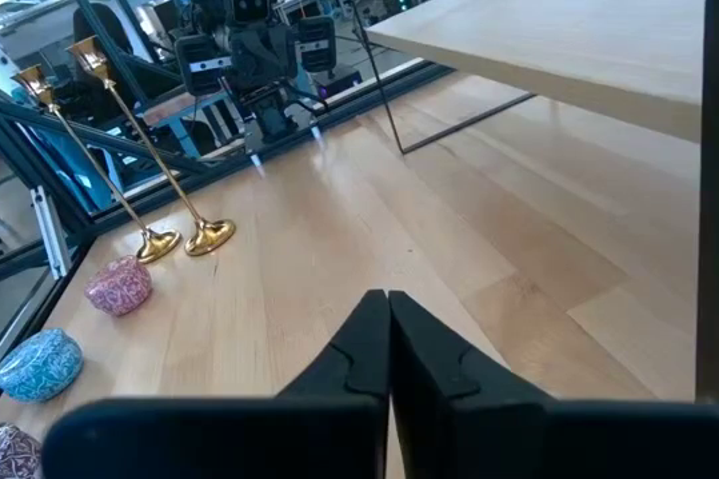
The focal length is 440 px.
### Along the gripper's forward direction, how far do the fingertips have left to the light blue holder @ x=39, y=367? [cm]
That'd be 20.8 cm.

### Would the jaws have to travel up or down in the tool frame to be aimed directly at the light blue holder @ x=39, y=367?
You'd move down.

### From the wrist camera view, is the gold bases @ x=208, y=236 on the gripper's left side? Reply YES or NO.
YES

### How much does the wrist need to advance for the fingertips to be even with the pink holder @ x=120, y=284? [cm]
The pink holder @ x=120, y=284 is 30.2 cm ahead.

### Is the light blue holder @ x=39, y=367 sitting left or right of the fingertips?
Confirmed: left.

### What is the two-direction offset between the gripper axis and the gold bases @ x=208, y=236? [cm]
The sideways and vertical offset from the gripper's axis to the gold bases @ x=208, y=236 is 17.9 cm left and 12.5 cm down.

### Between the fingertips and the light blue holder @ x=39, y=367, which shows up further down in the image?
The light blue holder @ x=39, y=367 is further down in the image.

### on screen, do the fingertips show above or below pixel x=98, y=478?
The fingertips appear above pixel x=98, y=478 in the 2D image.

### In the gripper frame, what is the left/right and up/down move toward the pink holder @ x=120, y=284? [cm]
The gripper should go 24.6 cm left and 14.5 cm down.

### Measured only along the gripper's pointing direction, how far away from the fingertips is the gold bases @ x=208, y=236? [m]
Roughly 0.389 m ahead of the tips.

